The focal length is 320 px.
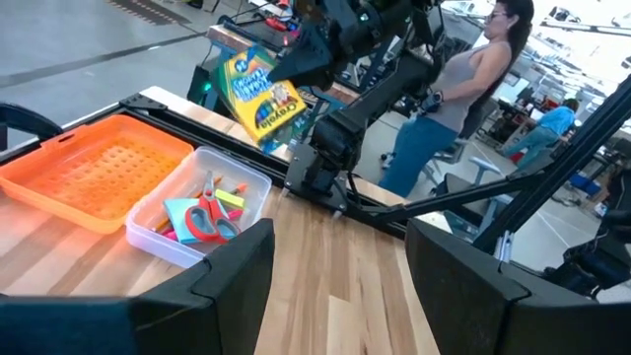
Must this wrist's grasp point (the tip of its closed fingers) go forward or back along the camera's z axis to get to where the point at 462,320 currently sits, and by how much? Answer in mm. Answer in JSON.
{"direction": "back", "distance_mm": 35}

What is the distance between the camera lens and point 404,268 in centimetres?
56.5

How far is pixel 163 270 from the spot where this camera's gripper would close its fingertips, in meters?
0.323

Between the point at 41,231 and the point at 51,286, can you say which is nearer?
the point at 51,286

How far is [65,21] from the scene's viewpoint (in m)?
2.879

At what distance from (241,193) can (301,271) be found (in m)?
0.171

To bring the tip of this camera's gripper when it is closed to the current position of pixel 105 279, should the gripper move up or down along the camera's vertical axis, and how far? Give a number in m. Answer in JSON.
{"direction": "down", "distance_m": 0.083}

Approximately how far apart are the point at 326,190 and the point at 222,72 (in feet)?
0.964

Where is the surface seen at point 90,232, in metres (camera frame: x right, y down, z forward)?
(-0.259, 0.059, 0.360)

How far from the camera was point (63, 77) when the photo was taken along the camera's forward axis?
7.097 ft

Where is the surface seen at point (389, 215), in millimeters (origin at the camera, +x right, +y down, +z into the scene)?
(139, 68, 616)

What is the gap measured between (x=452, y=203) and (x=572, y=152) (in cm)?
20.4

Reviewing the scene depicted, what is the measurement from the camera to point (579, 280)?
67.5 cm

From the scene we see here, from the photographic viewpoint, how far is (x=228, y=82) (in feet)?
1.277

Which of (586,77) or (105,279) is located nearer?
(105,279)

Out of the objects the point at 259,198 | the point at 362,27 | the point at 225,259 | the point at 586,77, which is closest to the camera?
the point at 225,259

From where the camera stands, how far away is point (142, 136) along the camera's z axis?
52.6 cm

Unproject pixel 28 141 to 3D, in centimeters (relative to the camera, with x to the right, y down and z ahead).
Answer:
(-37.2, -5.0, 40.6)

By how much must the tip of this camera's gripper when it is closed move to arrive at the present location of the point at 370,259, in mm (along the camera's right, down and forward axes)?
(79, 116, 433)

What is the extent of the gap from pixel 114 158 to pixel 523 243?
11.531 ft

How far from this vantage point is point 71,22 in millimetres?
2911

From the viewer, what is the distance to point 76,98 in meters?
2.032

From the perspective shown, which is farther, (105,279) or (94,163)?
(94,163)

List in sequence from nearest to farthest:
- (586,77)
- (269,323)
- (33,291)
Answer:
(33,291) < (269,323) < (586,77)

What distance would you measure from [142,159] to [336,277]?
34.6 cm

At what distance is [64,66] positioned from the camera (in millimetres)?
2284

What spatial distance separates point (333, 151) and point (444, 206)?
23.3 cm
